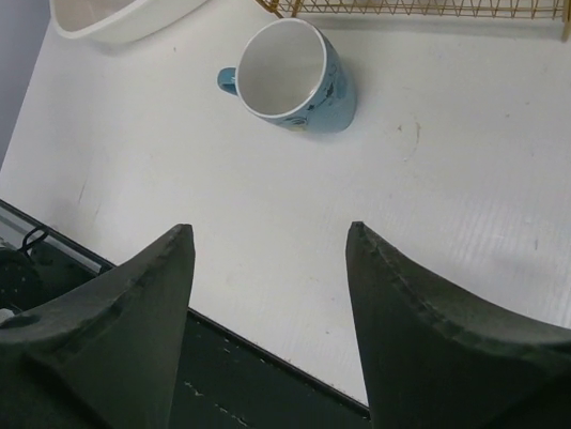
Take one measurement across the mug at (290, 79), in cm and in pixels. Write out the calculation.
True span ~ 10.9 cm
Edge pixels: (250, 40), (341, 128)
Apparent span = sqrt((341 - 250)**2 + (128 - 40)**2) = 127 px
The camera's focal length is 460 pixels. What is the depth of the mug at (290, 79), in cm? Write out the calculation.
Depth = focal length * true span / apparent span = 460 * 10.9 / 127 = 39.5 cm
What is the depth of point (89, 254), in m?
0.584
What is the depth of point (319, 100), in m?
0.345
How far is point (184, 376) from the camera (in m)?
0.478
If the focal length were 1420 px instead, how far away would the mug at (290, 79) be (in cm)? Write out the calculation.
Depth = focal length * true span / apparent span = 1420 * 10.9 / 127 = 121.9 cm
